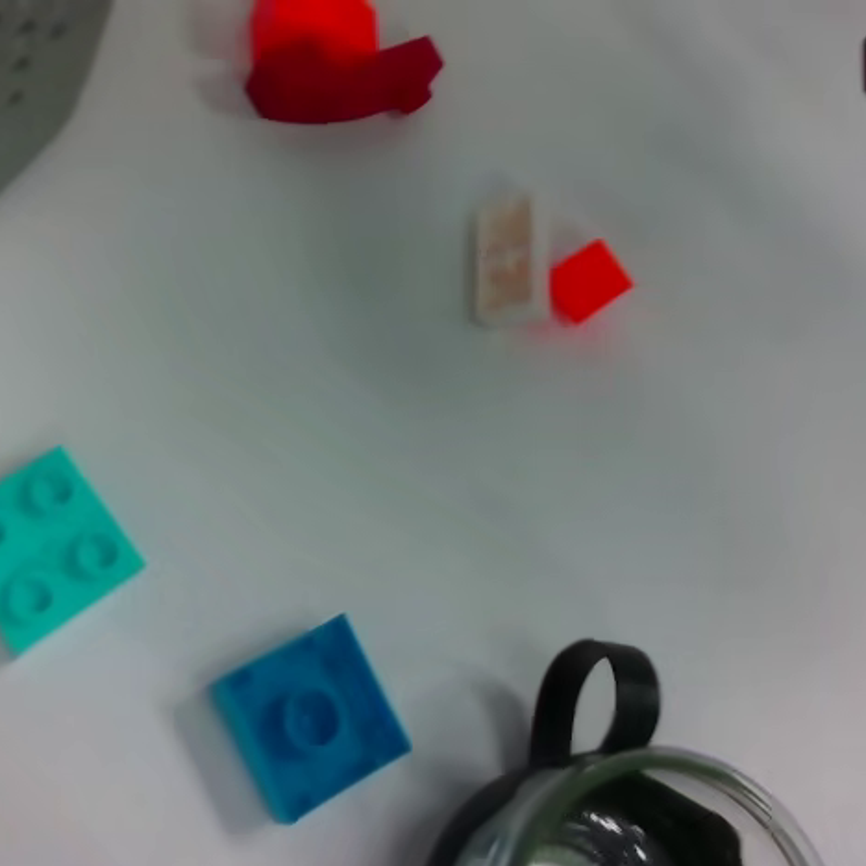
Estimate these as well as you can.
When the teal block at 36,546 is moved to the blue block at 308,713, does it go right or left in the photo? Right
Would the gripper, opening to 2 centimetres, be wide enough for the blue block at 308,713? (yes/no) No
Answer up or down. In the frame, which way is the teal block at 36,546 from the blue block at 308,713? Up
